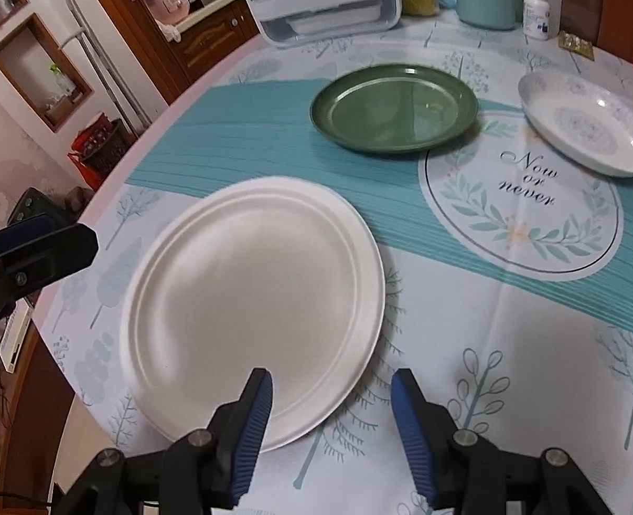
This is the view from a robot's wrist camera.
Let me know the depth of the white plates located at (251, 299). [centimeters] roughly 24.3 centimeters
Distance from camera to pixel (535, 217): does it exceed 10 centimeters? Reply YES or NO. YES
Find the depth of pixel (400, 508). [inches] roughly 5.6 inches
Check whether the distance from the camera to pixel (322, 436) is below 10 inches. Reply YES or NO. YES
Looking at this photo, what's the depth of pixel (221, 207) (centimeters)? roughly 28.5 centimeters
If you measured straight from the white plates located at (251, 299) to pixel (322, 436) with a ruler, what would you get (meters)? roughly 0.115 meters
